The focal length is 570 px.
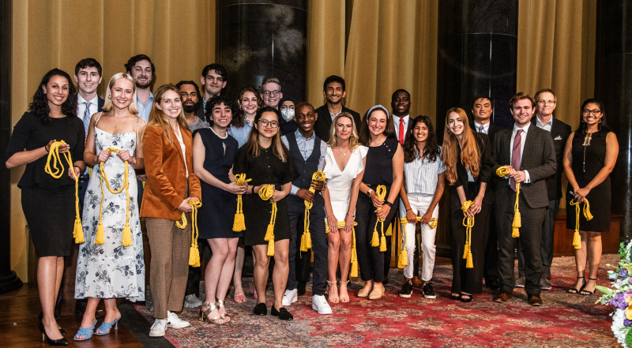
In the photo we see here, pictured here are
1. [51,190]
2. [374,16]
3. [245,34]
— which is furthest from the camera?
[374,16]

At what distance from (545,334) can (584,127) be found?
2201mm

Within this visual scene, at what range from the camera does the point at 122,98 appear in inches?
142

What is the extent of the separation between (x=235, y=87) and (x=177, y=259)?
2488 millimetres

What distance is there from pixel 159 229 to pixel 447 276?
330 centimetres

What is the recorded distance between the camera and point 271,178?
420 centimetres

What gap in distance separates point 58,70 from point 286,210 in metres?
1.80

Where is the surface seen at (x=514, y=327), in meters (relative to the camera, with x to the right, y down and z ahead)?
(1.41, 1.09, 4.08)

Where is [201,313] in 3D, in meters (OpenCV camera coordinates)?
(-0.81, 1.00, 4.09)

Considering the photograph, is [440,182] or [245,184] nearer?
[245,184]

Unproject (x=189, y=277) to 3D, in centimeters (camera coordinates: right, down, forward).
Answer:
(-101, 83, 461)

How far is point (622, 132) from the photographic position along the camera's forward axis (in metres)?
7.66

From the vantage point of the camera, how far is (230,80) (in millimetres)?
5879

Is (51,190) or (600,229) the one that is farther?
(600,229)

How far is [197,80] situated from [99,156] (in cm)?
328

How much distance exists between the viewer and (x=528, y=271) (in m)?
4.79

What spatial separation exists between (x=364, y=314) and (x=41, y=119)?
2.62 meters

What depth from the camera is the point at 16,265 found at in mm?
5547

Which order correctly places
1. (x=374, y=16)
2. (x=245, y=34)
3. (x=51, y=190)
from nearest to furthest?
(x=51, y=190)
(x=245, y=34)
(x=374, y=16)

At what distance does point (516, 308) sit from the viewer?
4.62 meters

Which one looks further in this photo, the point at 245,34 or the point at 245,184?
the point at 245,34

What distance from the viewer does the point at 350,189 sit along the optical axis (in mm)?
4703

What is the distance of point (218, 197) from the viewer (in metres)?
4.02
